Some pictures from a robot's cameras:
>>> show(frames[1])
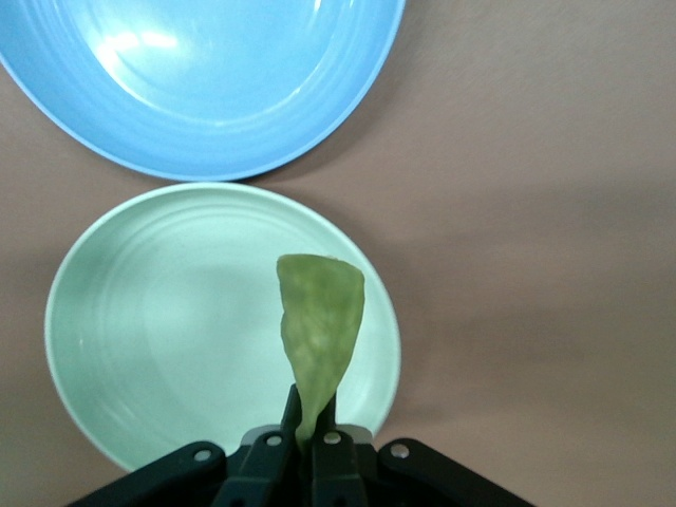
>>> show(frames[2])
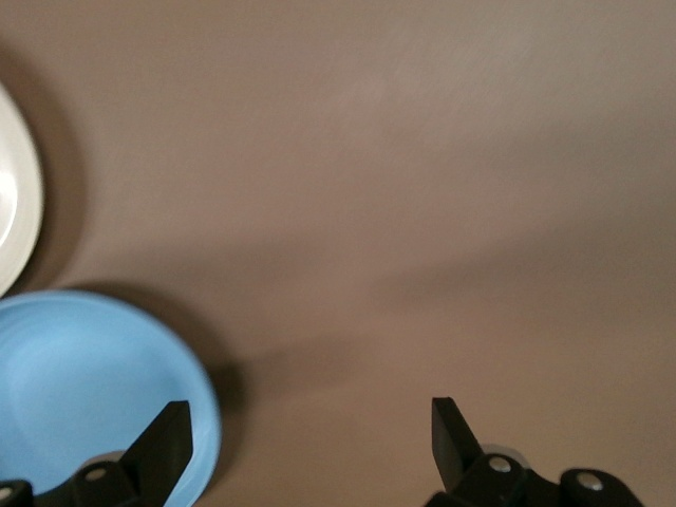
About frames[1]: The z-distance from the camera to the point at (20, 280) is 24.4 cm.
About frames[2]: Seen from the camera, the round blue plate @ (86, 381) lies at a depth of 28.6 cm.
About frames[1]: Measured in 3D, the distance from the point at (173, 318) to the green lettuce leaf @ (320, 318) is 13.8 cm.
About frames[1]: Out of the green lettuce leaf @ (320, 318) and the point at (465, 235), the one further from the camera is the point at (465, 235).
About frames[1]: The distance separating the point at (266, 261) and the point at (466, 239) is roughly 11.4 cm.
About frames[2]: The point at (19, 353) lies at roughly 28.0 cm from the camera.
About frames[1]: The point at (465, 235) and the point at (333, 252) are 7.8 cm apart.
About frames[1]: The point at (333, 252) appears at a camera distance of 21.9 cm.
